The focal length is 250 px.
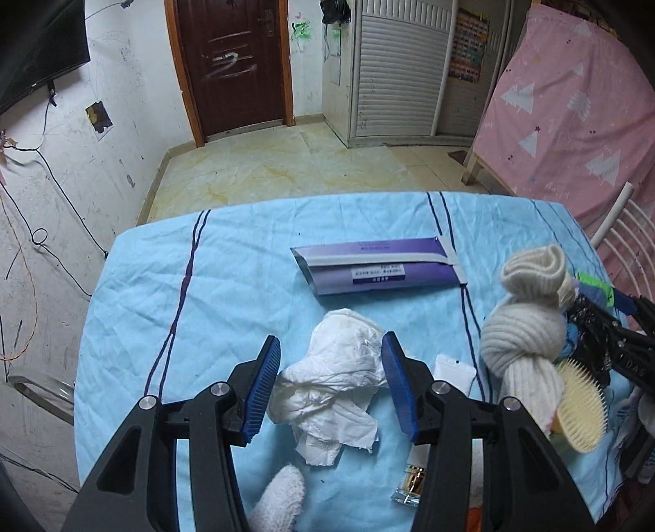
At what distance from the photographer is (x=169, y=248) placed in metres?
0.182

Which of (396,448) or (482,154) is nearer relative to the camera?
(396,448)

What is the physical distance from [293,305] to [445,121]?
7.427 ft

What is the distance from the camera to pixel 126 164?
105.1 centimetres

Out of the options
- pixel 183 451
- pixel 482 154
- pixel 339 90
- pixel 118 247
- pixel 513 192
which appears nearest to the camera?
pixel 183 451

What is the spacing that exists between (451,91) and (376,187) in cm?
116.2

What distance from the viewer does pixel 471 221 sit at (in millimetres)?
203

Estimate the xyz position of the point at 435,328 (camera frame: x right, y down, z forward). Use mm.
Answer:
(69, 32, 150)

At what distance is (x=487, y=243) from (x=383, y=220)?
9.9 centimetres

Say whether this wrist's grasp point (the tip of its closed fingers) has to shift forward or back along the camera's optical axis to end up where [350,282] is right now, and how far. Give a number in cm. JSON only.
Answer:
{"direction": "forward", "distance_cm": 2.0}

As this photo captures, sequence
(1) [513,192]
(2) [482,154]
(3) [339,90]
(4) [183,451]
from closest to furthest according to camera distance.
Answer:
(4) [183,451]
(1) [513,192]
(2) [482,154]
(3) [339,90]

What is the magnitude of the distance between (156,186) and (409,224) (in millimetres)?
1974

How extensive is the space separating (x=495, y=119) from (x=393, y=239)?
5.054 ft

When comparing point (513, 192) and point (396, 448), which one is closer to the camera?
point (396, 448)

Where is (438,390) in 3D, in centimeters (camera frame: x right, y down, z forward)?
(3.7, 3.7, 7.3)

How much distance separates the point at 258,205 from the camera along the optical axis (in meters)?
0.208

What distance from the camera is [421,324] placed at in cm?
15.1

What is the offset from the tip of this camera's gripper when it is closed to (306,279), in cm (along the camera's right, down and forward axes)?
(-1.5, -3.4, 3.7)

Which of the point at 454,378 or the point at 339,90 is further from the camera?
the point at 339,90

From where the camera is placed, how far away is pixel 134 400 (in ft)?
0.374

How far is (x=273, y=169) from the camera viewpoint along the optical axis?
1.535m

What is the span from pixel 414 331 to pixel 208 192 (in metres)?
1.630

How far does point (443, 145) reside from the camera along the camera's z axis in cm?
180.4

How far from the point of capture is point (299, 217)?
200mm

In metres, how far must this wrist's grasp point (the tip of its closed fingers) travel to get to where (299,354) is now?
0.022

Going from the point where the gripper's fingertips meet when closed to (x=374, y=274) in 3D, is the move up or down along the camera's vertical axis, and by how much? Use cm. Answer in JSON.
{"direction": "up", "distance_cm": 3.8}

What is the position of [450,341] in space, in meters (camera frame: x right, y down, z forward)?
(0.078, 0.040, 0.145)
